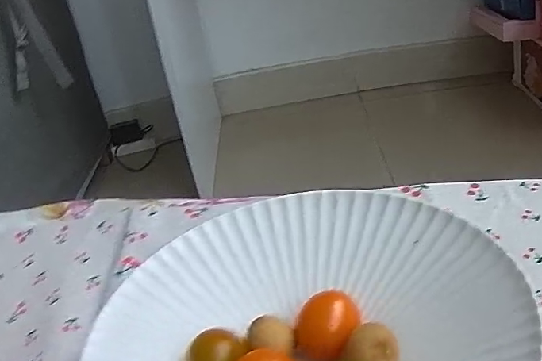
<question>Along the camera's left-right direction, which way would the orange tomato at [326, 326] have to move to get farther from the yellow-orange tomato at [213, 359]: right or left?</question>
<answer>right</answer>
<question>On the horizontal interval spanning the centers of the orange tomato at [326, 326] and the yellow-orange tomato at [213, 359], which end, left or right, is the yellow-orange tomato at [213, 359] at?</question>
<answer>left</answer>
